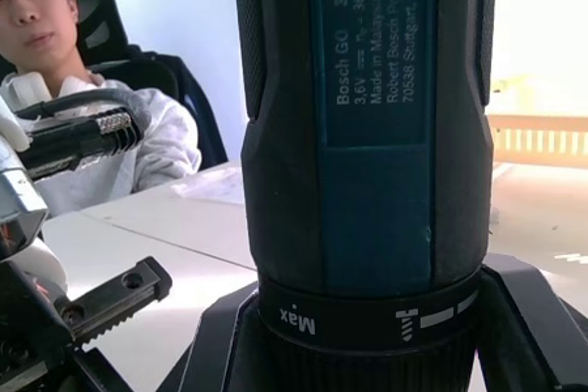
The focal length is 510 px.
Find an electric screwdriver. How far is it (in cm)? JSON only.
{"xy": [366, 42], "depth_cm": 6.2}
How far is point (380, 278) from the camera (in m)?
0.07
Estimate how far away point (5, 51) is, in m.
0.88
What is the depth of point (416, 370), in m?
0.08
